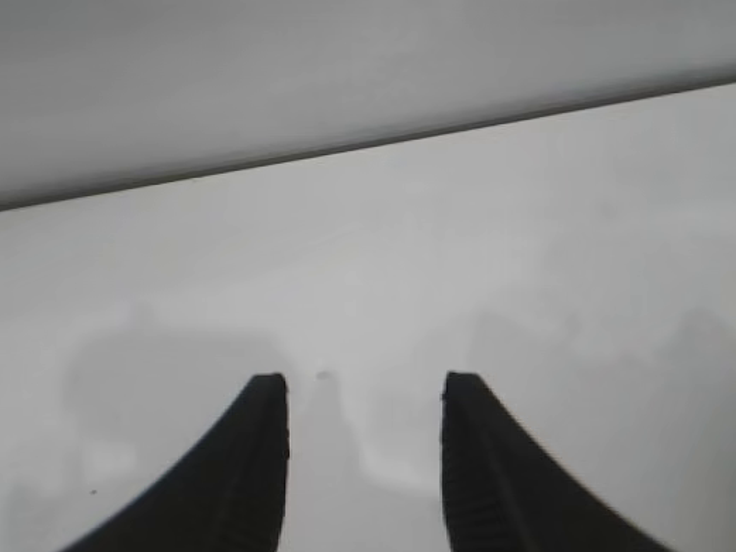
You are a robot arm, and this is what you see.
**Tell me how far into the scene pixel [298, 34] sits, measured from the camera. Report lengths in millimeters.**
247mm

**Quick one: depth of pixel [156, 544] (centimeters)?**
7.3cm

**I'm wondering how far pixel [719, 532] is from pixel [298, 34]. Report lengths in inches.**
9.6in

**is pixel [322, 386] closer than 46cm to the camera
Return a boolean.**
true

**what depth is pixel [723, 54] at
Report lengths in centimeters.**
33.2cm

